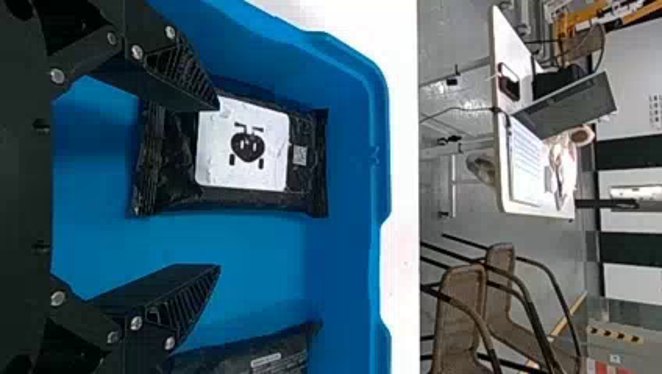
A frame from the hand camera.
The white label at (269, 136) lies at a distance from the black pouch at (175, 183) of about 6.9 cm.
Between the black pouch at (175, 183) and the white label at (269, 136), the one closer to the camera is the black pouch.
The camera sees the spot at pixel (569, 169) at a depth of 152.3 cm.
